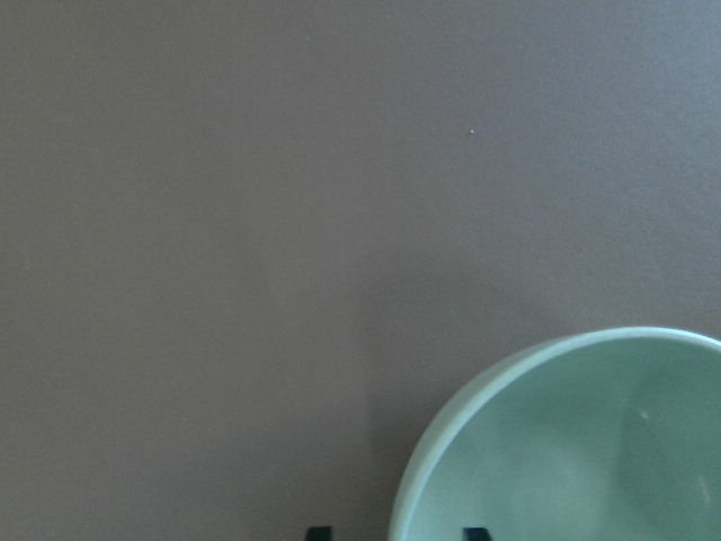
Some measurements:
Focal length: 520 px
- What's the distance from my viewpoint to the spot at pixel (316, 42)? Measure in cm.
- 18.4 cm
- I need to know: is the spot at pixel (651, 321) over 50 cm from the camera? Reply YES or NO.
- NO
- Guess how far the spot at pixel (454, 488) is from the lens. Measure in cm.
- 18.4 cm
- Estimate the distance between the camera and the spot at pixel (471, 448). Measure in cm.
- 18.5 cm
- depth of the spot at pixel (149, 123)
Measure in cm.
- 17.7 cm
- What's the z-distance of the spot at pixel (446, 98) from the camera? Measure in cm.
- 18.9 cm
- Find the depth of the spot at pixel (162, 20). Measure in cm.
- 17.7 cm
